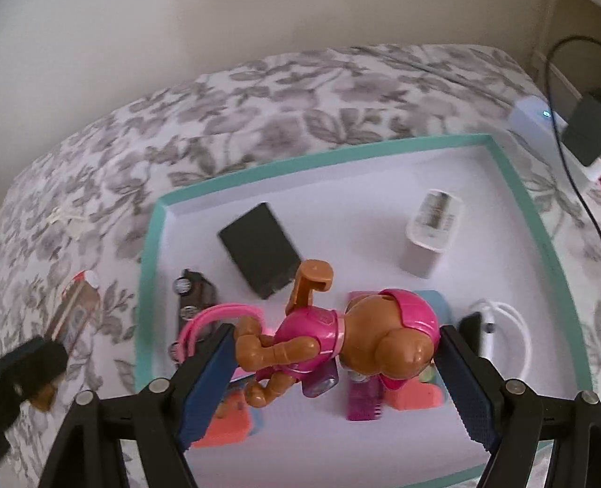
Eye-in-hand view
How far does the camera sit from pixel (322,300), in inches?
7.3in

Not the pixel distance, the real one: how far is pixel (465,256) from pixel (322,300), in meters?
0.103m

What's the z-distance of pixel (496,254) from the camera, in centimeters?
17.0cm

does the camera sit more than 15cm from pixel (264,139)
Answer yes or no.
Yes

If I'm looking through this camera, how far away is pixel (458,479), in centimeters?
9.9cm

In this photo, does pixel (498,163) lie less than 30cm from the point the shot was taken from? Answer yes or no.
Yes

